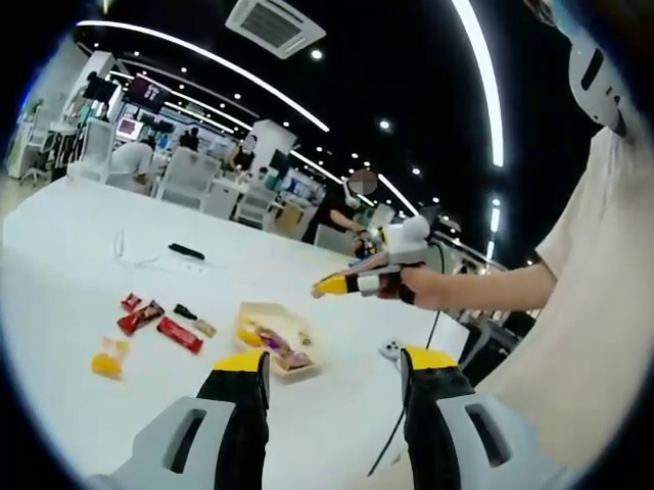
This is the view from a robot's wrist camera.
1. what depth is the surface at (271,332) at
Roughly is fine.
0.40 m.
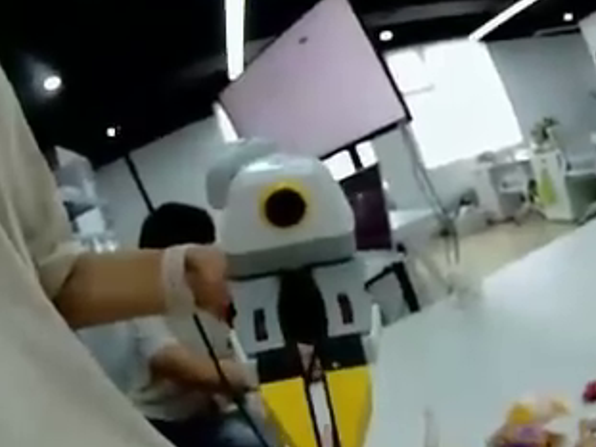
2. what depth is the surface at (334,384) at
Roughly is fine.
0.19 m.
